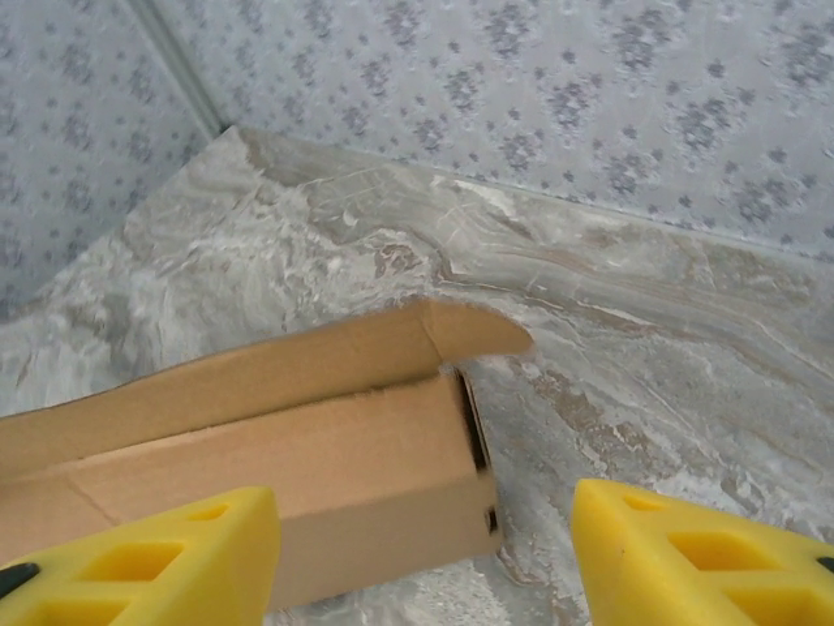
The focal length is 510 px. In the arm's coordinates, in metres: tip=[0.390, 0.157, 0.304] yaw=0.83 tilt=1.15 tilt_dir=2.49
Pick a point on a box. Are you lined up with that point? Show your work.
Box: pixel (327, 471)
Where the gripper would land if lowered vertically: below the image
Offset right in the image ≈ -0.063 m
Offset up in the image ≈ 0.055 m
Image right, in the arm's axes = (cos(yaw), sin(yaw)) = (cos(0.83), sin(0.83)) = (0.675, 0.738)
Image up, in the arm's axes = (-sin(yaw), cos(yaw)) = (-0.738, 0.675)
Move = offset right × image right + offset up × image up = -0.063 × (0.675, 0.738) + 0.055 × (-0.738, 0.675) = (-0.083, -0.009) m
Goal = tip + move = (0.390, 0.157) + (-0.083, -0.009) = (0.307, 0.148) m
Length of the move = √((-0.083)² + (-0.009)²) = 0.083 m
Lined up (within 0.02 m)? 0.083 ≥ 0.02, so no
